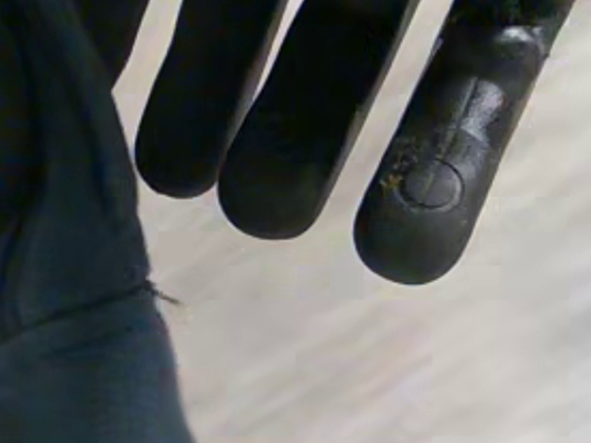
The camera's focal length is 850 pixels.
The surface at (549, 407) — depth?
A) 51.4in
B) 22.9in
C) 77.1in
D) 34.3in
B
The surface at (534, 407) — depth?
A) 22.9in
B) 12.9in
A
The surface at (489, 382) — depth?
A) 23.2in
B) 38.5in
A
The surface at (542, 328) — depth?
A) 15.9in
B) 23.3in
B
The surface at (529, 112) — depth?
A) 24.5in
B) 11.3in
A
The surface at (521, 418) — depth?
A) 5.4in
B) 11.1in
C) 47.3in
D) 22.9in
D
